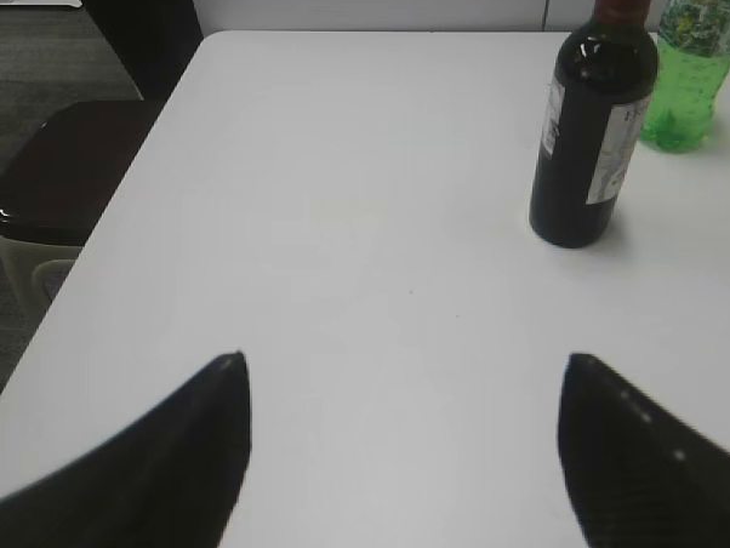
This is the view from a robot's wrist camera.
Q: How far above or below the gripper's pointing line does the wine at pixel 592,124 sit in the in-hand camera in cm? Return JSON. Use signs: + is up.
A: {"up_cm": 1.2}
